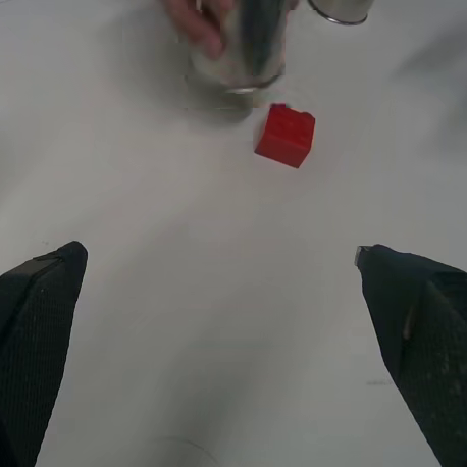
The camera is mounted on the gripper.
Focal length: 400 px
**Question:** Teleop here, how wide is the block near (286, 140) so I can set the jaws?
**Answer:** It's about 1.2 inches across.

